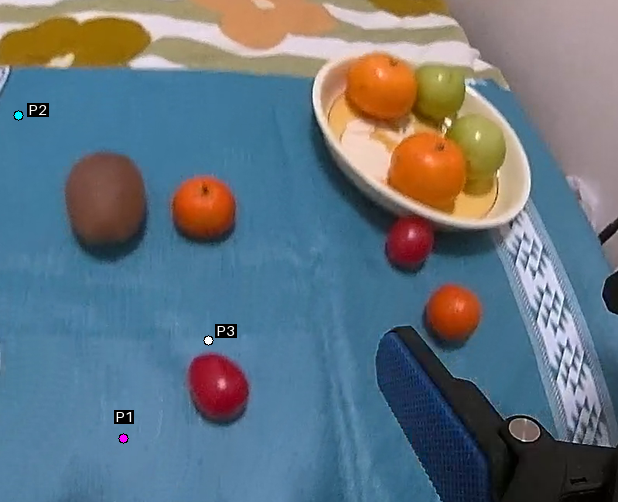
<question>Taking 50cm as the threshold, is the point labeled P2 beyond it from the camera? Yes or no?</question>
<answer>No.</answer>
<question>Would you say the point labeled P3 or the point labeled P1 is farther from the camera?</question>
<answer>The point labeled P3.</answer>
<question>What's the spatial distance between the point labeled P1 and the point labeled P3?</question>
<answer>7.2cm.</answer>
